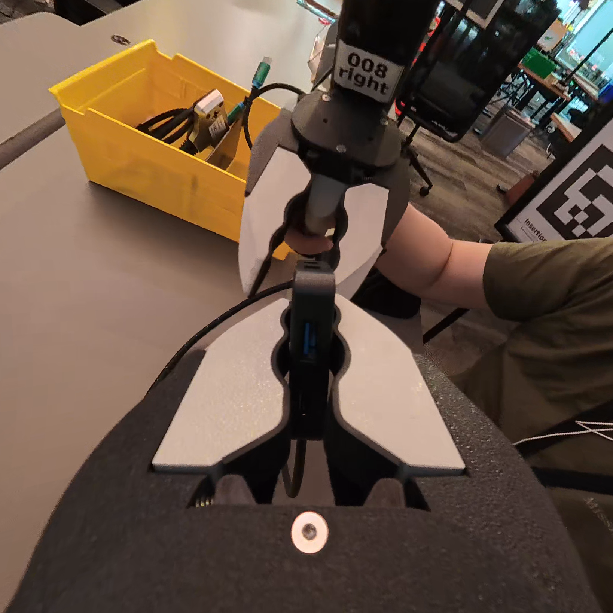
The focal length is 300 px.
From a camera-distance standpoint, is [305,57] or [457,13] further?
[457,13]

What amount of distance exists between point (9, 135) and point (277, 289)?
0.411 m

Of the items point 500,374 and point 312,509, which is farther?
point 500,374

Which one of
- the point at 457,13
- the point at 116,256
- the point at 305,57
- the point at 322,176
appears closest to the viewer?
the point at 322,176

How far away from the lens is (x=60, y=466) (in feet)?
0.765

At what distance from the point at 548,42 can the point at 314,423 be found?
5686 mm

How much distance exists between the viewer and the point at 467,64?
1.654 metres

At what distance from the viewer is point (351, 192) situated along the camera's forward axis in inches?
7.25

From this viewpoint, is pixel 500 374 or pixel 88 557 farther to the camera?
pixel 500 374

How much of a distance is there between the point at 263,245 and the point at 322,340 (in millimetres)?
81

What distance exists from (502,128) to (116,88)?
4389mm

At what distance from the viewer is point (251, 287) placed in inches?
6.29

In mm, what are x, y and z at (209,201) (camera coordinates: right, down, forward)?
(-118, -128, 380)

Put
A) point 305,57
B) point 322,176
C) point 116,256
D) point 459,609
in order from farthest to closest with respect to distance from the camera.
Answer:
point 305,57, point 116,256, point 322,176, point 459,609

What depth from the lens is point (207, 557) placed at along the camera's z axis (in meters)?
0.045

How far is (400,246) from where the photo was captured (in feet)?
1.314

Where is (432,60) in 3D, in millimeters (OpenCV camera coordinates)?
(653, -1263, 1598)

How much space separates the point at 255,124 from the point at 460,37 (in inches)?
69.54

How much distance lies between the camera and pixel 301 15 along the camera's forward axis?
1.274m

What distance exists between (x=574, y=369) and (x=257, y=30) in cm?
122.9

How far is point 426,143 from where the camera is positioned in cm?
303.0

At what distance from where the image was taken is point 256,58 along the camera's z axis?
87.4 centimetres

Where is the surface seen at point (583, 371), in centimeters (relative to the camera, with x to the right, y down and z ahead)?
(31.0, 7.3, 32.5)
